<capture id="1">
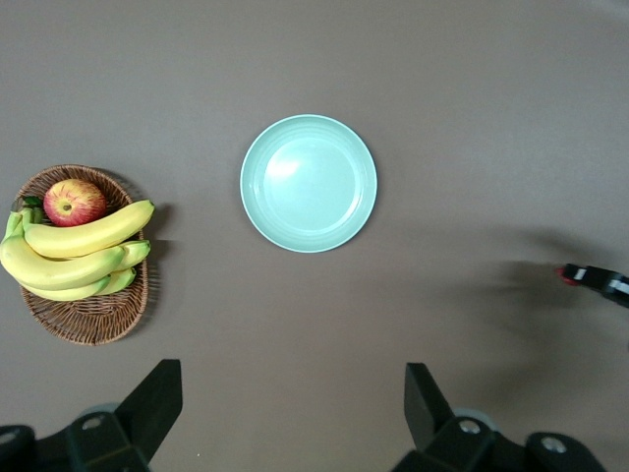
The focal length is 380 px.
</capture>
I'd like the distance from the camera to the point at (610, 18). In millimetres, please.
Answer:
About 524 millimetres.
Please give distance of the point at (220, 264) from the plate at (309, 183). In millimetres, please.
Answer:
I'd say 187 millimetres.
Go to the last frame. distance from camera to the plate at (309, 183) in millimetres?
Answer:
It's about 568 millimetres away.
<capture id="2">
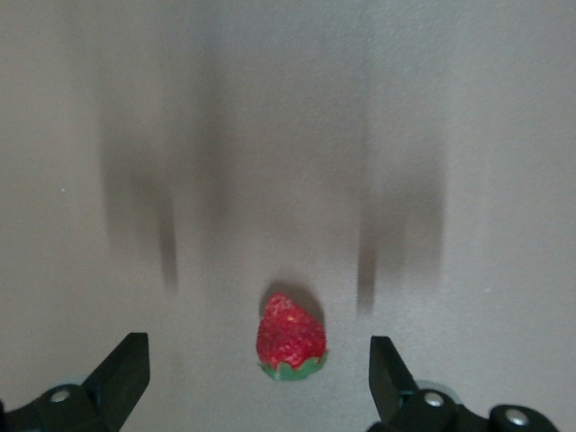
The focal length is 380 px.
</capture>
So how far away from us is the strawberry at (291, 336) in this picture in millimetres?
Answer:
Around 156 millimetres.
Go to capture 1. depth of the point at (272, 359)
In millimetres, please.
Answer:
It's about 617 millimetres away.
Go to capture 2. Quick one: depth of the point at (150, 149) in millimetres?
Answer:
I'd estimate 171 millimetres.
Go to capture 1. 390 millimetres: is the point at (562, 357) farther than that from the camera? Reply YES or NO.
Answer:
YES
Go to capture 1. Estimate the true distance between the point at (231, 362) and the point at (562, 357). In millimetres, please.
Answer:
530 millimetres
